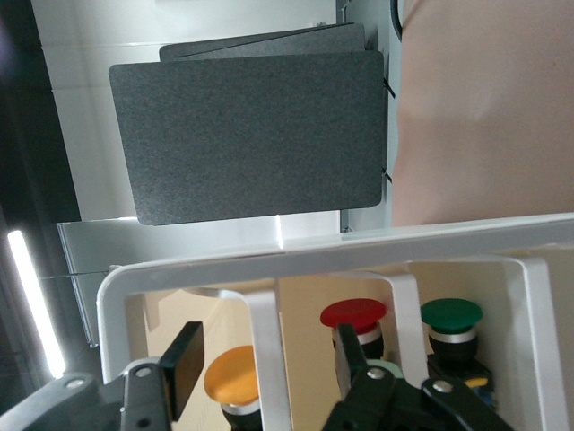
### What's the depth of the orange button @ (231, 380) in this frame?
The orange button @ (231, 380) sits about 0.170 metres away.

### Looking at this photo, what's the depth of the point at (416, 157)?
Close to 0.508 metres.

### Find the depth of the point at (380, 354).
It's 0.199 metres away.

### Which is farther from the spot the photo was taken from, the point at (449, 365) or the point at (114, 311)?
The point at (449, 365) sits farther back.

### Need to know if the point at (165, 374) is further from the camera than the point at (126, 327).
no

### Can you tell how far the point at (269, 302) is from the camera?
Estimated at 0.147 metres.

